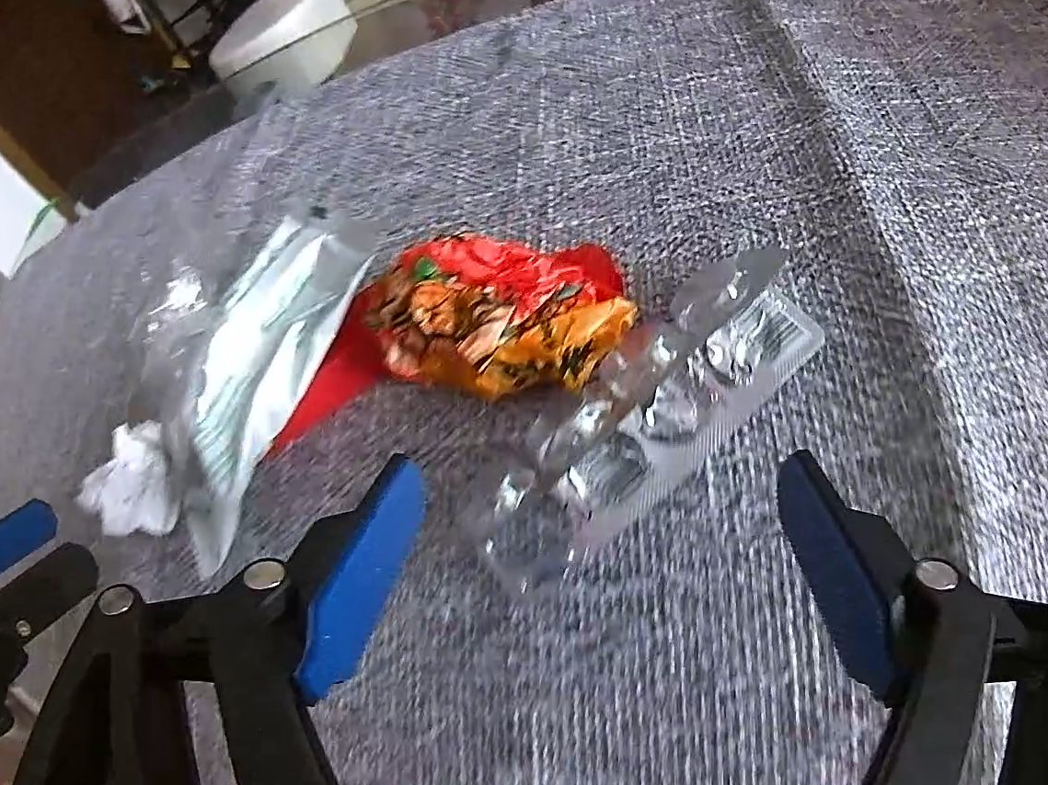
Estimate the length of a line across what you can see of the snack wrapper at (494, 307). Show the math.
True size ≈ 4.4 cm
Edge pixels: (487, 399), (500, 240)
Apparent size = sqrt((500 - 487)^2 + (399 - 240)^2) = 160 px
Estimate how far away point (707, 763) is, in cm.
10.2
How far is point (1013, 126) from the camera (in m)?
0.172
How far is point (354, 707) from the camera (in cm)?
12.5
